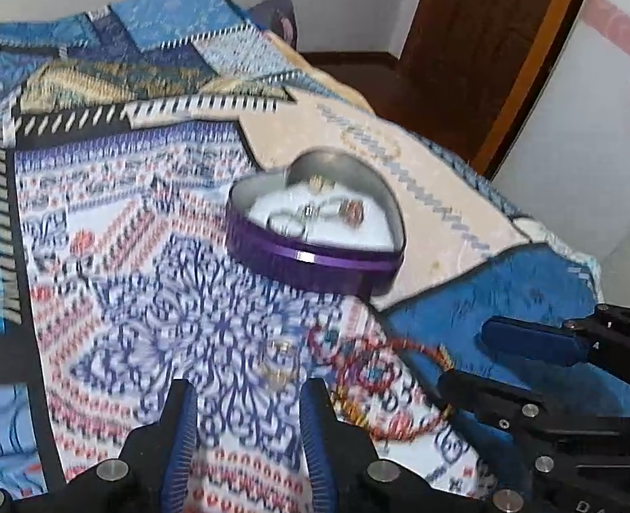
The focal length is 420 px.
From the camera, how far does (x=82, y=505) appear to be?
5.8cm

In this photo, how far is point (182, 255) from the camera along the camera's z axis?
0.725ft

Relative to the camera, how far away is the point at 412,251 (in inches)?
10.26

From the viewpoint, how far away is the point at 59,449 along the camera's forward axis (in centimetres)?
11.8

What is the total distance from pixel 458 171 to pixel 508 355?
0.642 feet

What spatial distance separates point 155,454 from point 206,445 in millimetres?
71

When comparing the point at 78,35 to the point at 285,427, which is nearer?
the point at 285,427

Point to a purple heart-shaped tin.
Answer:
[313,230]

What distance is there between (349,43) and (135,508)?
2.19m

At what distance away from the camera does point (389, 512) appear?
6.5cm

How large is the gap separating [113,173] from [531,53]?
46.10 inches

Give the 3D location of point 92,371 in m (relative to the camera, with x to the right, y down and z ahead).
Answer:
(-0.094, 0.048, 0.154)

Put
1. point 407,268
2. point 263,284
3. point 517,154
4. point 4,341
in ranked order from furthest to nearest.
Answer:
point 517,154
point 407,268
point 263,284
point 4,341

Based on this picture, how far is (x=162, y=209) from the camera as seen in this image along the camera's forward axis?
0.23 meters

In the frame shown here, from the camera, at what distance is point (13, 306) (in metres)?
0.16

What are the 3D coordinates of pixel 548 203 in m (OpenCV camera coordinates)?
(0.716, -0.171, 1.129)

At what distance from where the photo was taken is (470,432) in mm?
178

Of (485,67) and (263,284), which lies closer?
(263,284)
